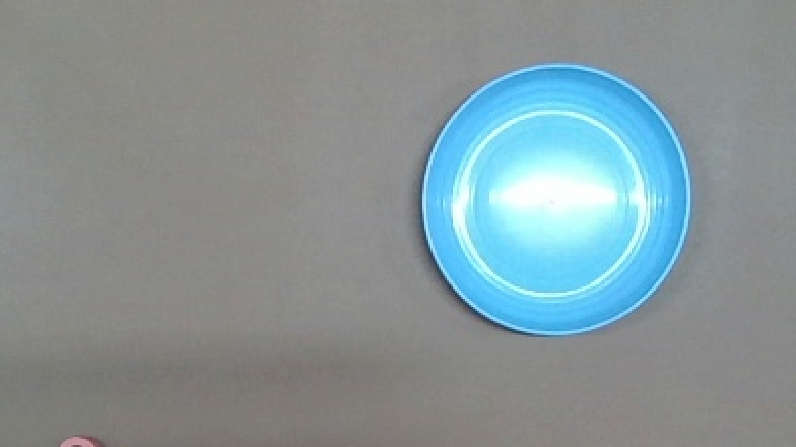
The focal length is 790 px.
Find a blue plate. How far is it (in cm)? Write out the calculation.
Pixel: (559, 192)
Edges: (556, 66), (556, 334)
Apparent size = 334 − 66 = 268 px
True size ≈ 19.6 cm
Depth = focal length × true size / apparent size = 790 × 19.6 / 268 = 57.8 cm
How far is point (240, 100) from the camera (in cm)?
59.6
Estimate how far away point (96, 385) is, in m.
0.62
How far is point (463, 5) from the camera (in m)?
0.59
